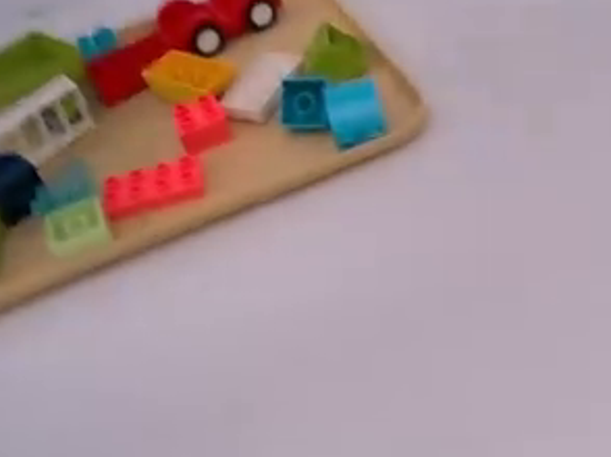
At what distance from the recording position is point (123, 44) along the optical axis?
26.90 inches

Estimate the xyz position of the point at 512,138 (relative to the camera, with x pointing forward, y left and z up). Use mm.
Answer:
(484, -126, 55)

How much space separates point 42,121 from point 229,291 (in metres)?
0.209

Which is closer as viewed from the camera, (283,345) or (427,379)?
(427,379)

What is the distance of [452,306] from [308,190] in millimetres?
132

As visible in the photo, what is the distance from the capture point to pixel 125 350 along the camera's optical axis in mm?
438

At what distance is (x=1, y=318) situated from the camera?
18.84 inches

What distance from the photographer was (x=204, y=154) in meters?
0.541

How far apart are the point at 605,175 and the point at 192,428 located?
257mm

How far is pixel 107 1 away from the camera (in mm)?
765

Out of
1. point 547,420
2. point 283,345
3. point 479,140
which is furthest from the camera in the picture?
point 479,140

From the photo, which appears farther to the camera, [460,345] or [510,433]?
[460,345]

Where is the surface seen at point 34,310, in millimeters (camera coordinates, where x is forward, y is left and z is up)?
(477, 151, -46)

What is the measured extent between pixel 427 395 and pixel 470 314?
50mm

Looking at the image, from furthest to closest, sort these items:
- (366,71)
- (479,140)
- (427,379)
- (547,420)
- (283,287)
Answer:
1. (366,71)
2. (479,140)
3. (283,287)
4. (427,379)
5. (547,420)

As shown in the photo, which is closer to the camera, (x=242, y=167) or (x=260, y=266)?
(x=260, y=266)

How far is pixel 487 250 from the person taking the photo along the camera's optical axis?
1.388 ft

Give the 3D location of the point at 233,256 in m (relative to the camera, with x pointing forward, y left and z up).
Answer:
(0.469, 0.039, -0.016)

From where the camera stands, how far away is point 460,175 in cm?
47.1

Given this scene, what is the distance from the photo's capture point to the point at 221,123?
0.535m

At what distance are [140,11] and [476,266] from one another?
0.446 m

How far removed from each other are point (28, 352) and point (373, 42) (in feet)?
1.008

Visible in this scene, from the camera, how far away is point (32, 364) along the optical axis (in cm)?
44.6
